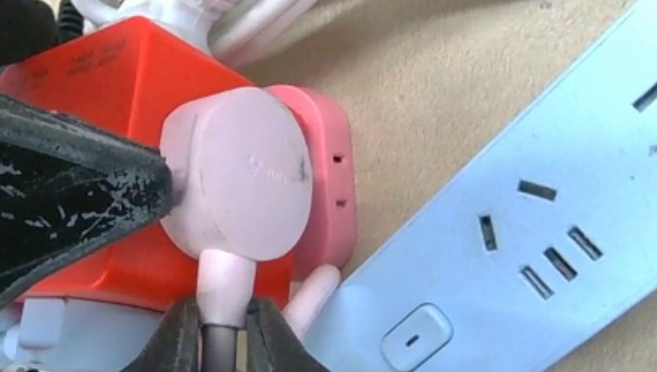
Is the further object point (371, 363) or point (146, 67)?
point (371, 363)

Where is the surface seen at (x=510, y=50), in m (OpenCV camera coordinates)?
(0.045, -0.034, 0.185)

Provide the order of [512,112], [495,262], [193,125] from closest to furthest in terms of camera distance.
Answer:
[193,125], [495,262], [512,112]

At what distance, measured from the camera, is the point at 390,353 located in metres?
0.170

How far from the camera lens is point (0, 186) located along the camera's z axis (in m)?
0.101

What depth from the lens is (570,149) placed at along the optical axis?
15.4cm

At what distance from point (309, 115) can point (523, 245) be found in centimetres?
6.3

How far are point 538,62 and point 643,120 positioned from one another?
0.132 feet

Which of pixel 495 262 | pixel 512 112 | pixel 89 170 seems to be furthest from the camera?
pixel 512 112

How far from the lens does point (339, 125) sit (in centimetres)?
19.4

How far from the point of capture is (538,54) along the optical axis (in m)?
0.182

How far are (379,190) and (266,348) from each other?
0.091 m

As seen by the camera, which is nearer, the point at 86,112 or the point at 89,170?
the point at 89,170

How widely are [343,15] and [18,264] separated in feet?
0.422

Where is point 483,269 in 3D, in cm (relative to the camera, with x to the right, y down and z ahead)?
(3.4, 1.9, 16.1)

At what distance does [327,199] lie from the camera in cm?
18.1

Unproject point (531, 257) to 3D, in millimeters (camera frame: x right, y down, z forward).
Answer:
(42, 15, 156)

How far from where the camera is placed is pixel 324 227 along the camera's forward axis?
0.180 meters

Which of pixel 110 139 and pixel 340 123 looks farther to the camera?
pixel 340 123

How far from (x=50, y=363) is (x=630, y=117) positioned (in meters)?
0.130

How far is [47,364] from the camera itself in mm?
145

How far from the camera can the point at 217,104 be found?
0.141 metres

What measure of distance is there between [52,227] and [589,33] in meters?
0.132
